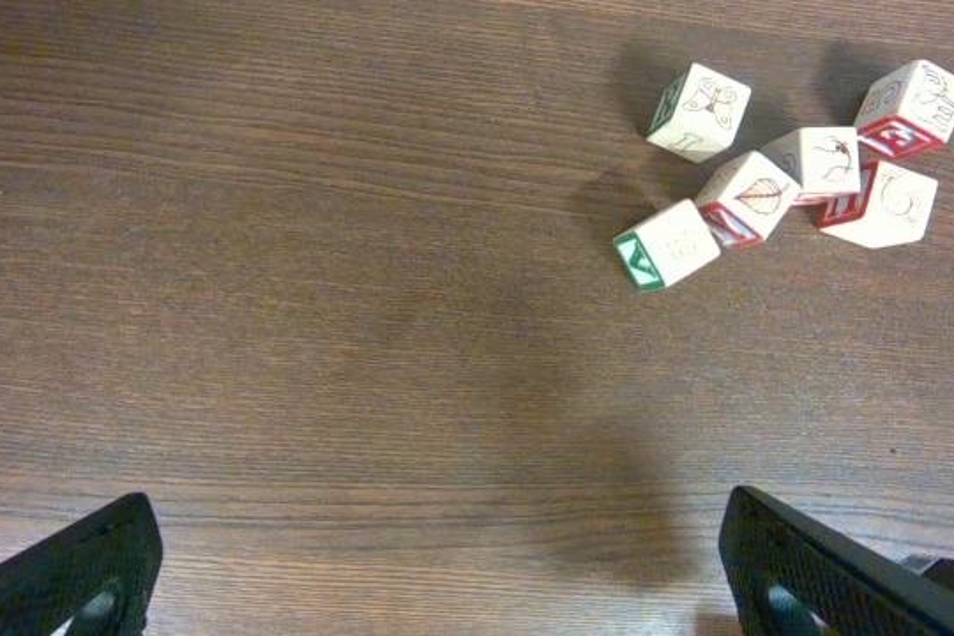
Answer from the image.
Q1. A vertical line starts at the photo's centre and slides sideways. To cross the pale cube at pixel (696, 121) before reaching a side edge, which way should it slide, right or left? Answer in JSON.
A1. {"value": "right"}

Q2. Which edge of the photo, right or left, is the pale cube at pixel (696, 121) farther from? Answer in JSON.
A2. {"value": "left"}

